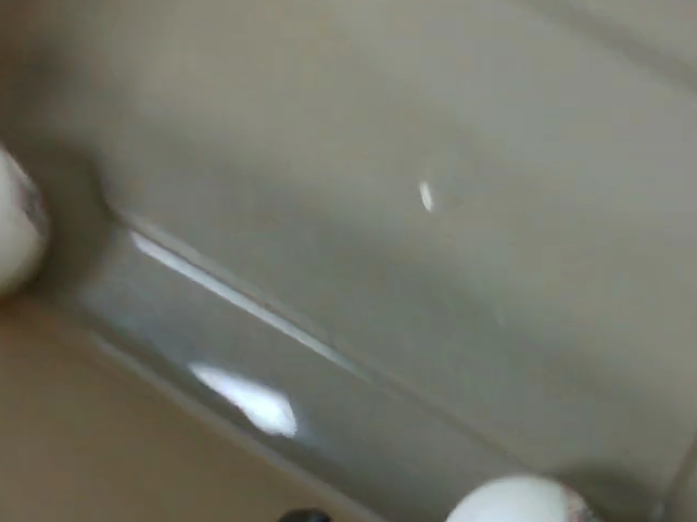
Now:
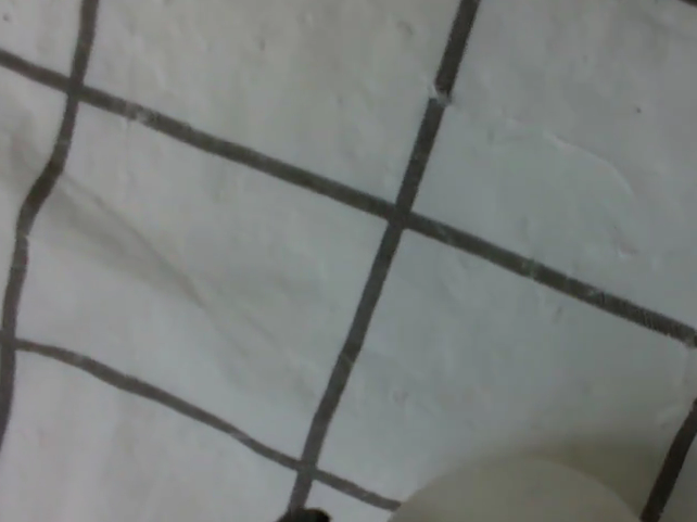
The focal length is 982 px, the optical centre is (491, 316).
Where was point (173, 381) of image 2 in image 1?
out of view
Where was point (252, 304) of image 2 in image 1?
out of view
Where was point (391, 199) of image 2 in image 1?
out of view
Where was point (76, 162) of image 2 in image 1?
out of view
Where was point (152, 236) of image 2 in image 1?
out of view
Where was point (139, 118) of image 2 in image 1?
out of view
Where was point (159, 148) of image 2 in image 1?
out of view
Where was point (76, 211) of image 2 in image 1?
out of view
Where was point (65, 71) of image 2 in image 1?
out of view
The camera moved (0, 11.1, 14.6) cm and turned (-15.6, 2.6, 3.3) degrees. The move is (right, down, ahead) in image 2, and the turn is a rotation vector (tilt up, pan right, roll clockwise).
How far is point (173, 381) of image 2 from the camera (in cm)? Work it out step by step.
Same point in image 1: out of view, so can't triangulate
Depth by eye: about 14.3 cm
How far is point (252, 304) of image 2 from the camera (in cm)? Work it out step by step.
Same point in image 1: out of view, so can't triangulate
Depth by eye: about 13.9 cm
